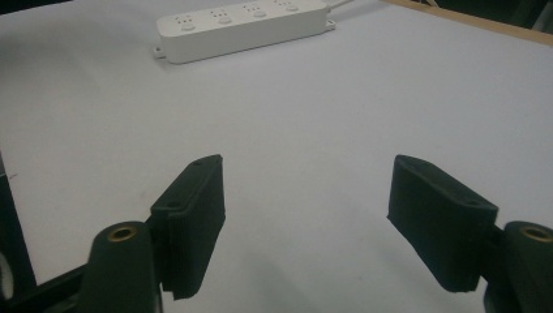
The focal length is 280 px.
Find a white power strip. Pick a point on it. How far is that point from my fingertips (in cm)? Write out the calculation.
Where the fingertips would meet: pixel (298, 172), depth ≈ 11.2 cm
White power strip: pixel (210, 33), depth ≈ 30.8 cm
Ahead = object depth - fingertip depth = 30.8 - 11.2 = 19.6 cm
Right of the fingertips ≈ -8.0 cm
Down from the fingertips ≈ -14.0 cm
Total distance = sqrt(ahead^2 + right^2 + down^2) = sqrt(19.6^2 + (-8.0)^2 + (-14.0)^2) = 25.4 cm
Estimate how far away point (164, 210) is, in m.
0.07
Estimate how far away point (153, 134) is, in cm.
23.0
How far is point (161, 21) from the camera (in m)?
0.33
